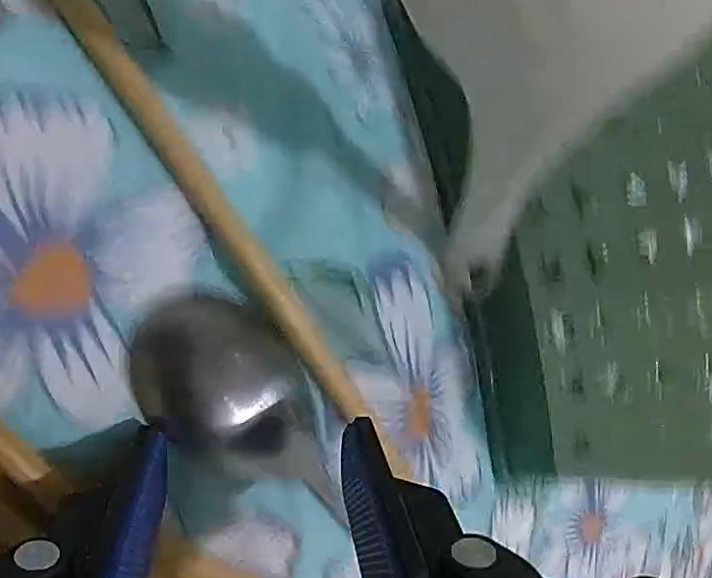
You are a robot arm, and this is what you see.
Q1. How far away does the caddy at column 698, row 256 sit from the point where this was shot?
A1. 14.7cm

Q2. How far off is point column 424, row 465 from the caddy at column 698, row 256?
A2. 10.2cm

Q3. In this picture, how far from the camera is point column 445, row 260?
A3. 19.7cm

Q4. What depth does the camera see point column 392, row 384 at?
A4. 17.4cm

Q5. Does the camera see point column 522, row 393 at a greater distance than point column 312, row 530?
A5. yep

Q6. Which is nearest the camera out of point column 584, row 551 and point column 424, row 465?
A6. point column 424, row 465

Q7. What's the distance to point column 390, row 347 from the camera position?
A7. 17.6cm

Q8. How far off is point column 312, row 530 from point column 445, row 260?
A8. 9.5cm

